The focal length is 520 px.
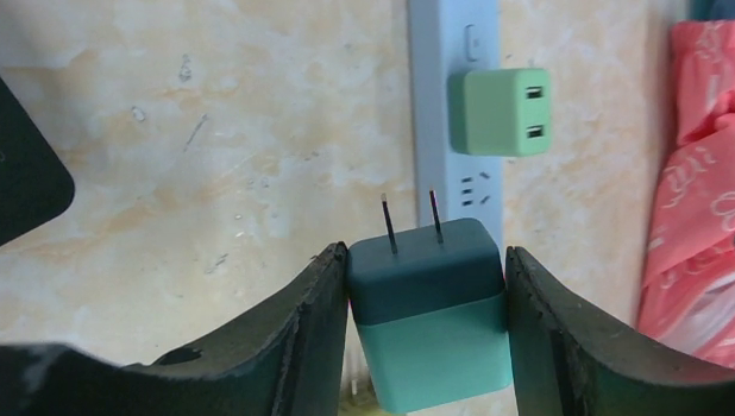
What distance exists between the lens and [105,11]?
7.65 inches

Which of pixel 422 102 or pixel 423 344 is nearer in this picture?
pixel 423 344

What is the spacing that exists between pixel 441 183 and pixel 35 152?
0.565ft

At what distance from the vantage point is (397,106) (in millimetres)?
275

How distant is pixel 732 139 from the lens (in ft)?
1.28

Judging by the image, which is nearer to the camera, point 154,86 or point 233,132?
point 154,86

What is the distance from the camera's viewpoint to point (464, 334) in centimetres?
13.4

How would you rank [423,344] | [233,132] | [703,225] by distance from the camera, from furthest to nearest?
[703,225]
[233,132]
[423,344]

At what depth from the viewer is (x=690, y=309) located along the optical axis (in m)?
0.44

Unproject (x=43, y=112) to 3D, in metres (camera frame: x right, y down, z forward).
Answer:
(-0.111, -0.033, 0.189)

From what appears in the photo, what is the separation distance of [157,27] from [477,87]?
0.449 ft

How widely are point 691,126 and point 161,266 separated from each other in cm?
42.9

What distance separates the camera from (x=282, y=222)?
0.25 metres

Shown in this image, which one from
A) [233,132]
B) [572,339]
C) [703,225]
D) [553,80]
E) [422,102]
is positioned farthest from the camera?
[703,225]

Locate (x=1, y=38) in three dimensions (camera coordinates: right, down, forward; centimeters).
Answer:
(-11.8, -5.6, 17.9)

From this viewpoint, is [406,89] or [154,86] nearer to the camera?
[154,86]

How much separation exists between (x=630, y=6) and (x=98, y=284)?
423mm

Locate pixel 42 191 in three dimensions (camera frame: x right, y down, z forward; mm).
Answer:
(-96, -5, 165)

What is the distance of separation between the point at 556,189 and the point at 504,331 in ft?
0.85

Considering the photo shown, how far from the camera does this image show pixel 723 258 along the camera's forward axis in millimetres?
429

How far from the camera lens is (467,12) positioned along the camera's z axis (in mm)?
257

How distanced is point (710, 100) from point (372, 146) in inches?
12.42

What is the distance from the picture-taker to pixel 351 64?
10.05 inches
